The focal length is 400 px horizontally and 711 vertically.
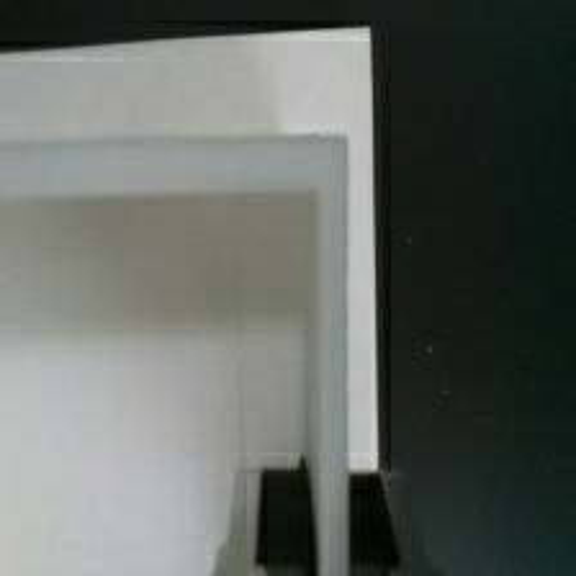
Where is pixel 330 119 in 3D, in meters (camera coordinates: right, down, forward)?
(0.014, -0.034, 0.150)

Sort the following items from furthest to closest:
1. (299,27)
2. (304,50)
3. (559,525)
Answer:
(559,525), (299,27), (304,50)

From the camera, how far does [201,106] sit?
146 millimetres

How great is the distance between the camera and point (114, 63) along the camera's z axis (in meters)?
0.142

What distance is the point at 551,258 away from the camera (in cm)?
18.9

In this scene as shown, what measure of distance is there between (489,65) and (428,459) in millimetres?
104

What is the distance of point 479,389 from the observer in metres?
0.190

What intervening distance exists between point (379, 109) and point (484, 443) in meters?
0.102

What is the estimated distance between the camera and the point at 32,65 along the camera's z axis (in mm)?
139

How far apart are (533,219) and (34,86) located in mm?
206

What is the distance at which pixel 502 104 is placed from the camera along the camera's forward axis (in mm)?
182

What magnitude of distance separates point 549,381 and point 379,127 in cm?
10.7

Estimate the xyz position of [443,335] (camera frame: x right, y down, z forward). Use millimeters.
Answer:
(70, 13, 187)

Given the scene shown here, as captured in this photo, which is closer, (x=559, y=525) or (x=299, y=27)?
(x=299, y=27)

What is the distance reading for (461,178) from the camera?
0.183m

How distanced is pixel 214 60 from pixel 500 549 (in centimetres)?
18.3

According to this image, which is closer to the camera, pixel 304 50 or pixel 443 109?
pixel 304 50

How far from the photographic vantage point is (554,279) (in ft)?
0.622

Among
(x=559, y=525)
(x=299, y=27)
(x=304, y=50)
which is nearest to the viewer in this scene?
(x=304, y=50)

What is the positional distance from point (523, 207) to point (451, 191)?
0.113 ft

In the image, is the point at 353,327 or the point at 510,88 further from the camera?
the point at 510,88

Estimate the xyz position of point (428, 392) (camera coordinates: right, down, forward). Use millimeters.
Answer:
(63, 28, 189)

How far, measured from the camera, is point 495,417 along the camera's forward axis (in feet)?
0.631
